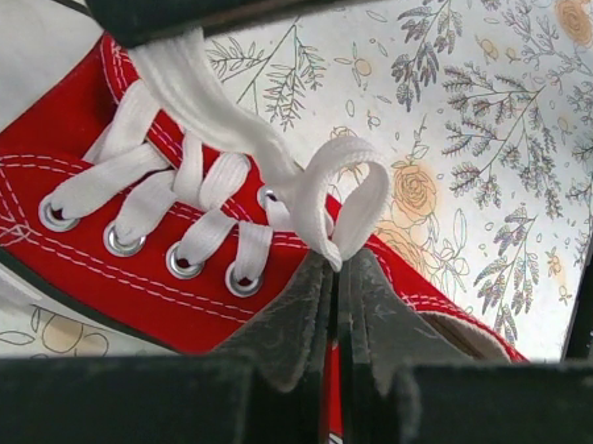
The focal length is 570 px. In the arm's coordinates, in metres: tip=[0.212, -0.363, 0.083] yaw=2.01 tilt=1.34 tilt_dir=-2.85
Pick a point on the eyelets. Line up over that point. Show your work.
Eyelets: pixel (173, 260)
Spot straight below the gripper: (241, 310)
Offset right in the image ≈ -0.039 m
Offset up in the image ≈ -0.001 m
Image right, in the arm's axes = (cos(yaw), sin(yaw)) = (cos(2.01), sin(2.01)) = (-0.425, 0.905)
Image up, in the arm's axes = (-sin(yaw), cos(yaw)) = (-0.905, -0.425)
Move = offset right · image right + offset up · image up = -0.039 · (-0.425, 0.905) + (-0.001) · (-0.905, -0.425) = (0.017, -0.035) m
New position = tip + move = (0.212, -0.363) + (0.017, -0.035) = (0.229, -0.398) m
Length of the move = √(0.017² + (-0.035)²) = 0.039 m
Lined up before moving (within 0.02 m)? 0.039 ≥ 0.02, so no
